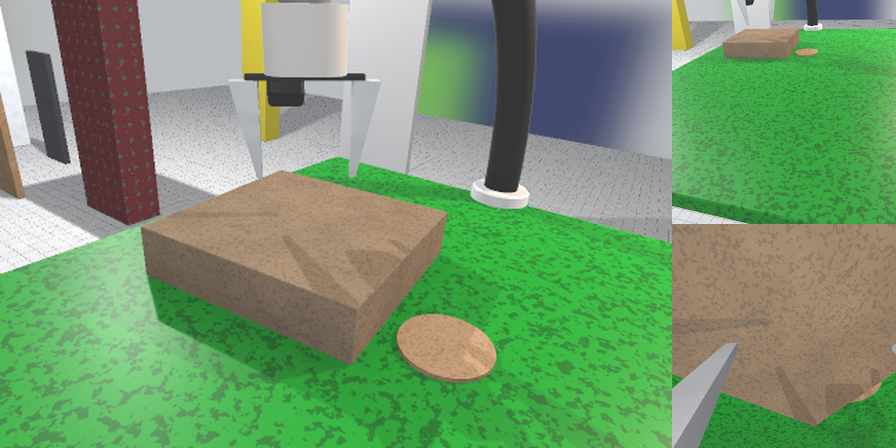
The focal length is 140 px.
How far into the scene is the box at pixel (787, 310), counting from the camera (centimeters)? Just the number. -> 11.7
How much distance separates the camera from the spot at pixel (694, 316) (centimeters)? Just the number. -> 11.6
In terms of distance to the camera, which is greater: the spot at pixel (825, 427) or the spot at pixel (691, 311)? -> spot at pixel (825, 427)
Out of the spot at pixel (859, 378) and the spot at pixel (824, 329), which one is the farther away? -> spot at pixel (859, 378)
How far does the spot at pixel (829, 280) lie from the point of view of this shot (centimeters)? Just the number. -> 10.6
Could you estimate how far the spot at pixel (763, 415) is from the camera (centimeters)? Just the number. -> 29.2
